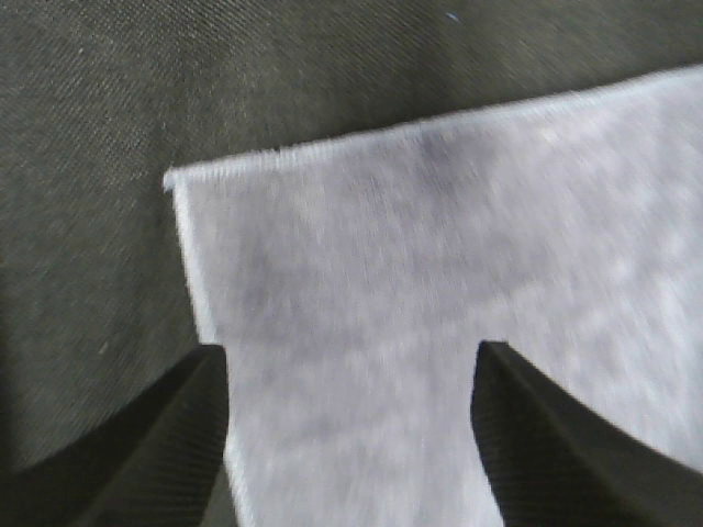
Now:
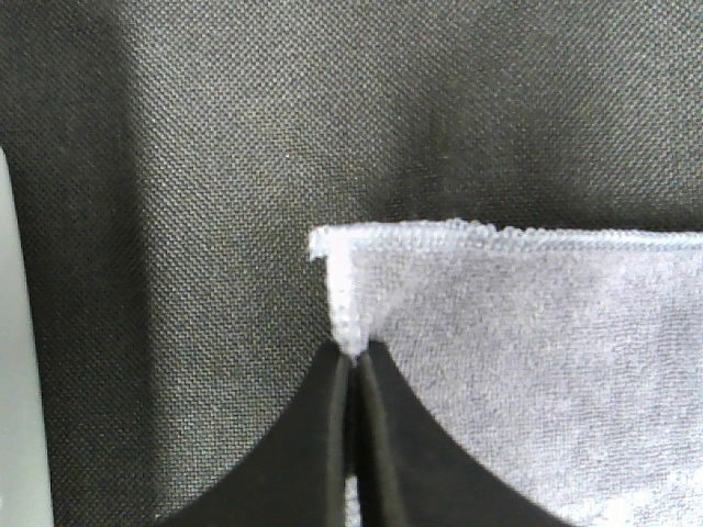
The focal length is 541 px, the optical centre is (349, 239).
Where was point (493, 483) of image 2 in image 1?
on the gripper
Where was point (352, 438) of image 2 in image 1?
on the gripper
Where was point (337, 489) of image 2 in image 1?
on the gripper
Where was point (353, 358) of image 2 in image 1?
on the gripper
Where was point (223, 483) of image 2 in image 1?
on the gripper
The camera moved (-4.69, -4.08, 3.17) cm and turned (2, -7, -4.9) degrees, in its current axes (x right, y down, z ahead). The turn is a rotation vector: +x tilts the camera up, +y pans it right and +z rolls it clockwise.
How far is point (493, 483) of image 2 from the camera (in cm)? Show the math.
Same point in image 1: it moves with the camera, so can't triangulate
Depth ≈ 6.8 cm
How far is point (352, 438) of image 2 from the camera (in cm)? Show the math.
Same point in image 1: it moves with the camera, so can't triangulate
Depth ≈ 10.4 cm
